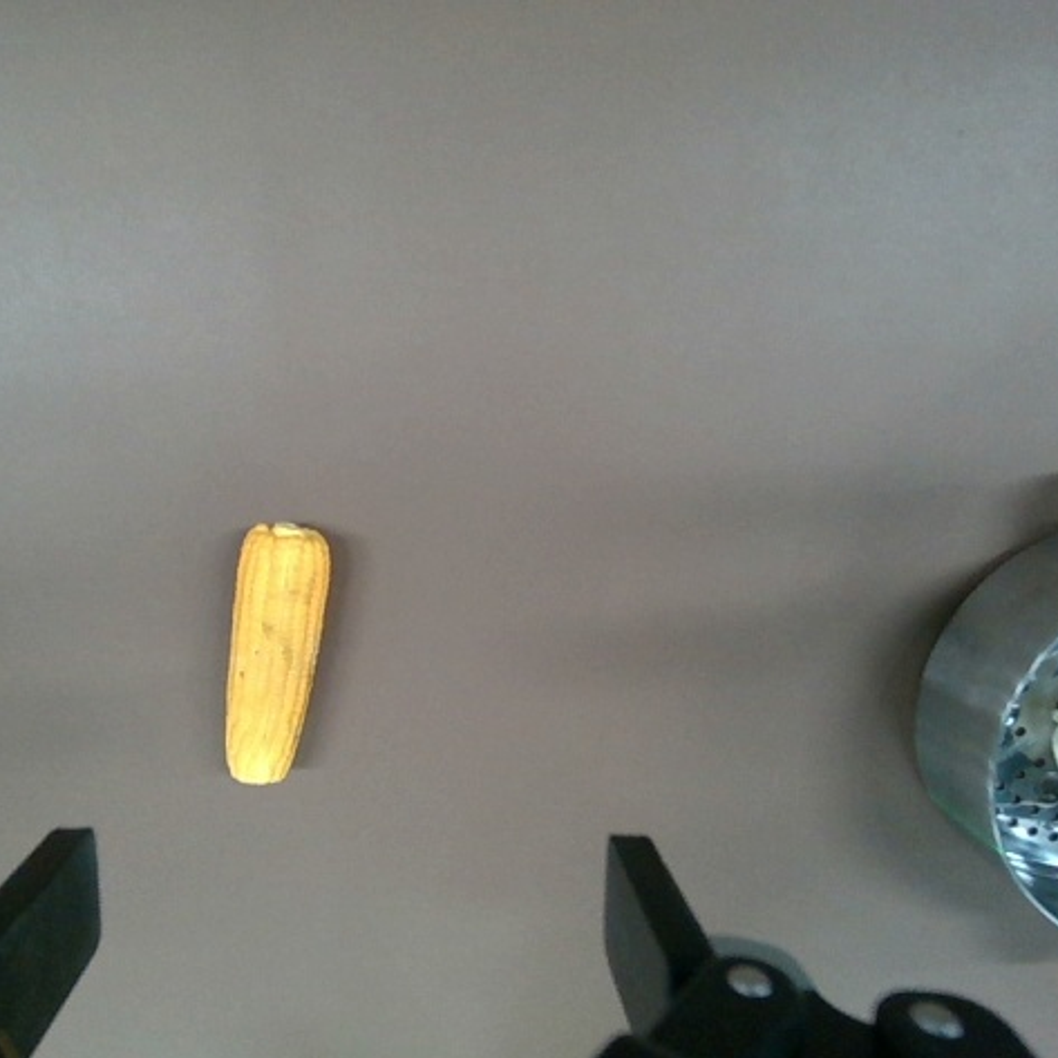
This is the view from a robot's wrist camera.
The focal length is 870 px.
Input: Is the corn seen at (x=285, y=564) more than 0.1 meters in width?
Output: No
